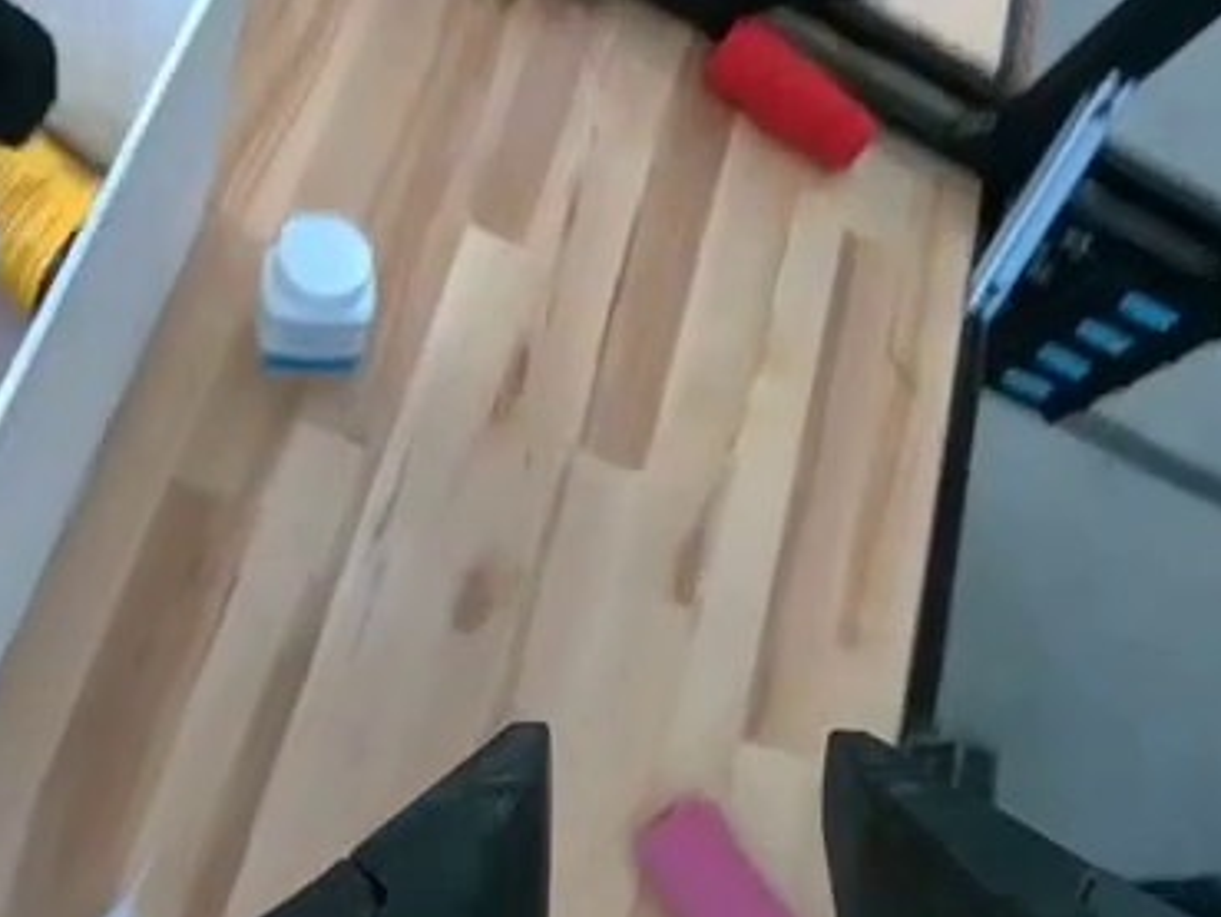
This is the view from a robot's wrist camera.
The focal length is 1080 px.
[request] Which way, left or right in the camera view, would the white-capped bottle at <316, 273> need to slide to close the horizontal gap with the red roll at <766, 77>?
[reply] right
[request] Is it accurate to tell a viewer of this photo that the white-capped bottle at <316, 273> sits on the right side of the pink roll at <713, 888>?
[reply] no
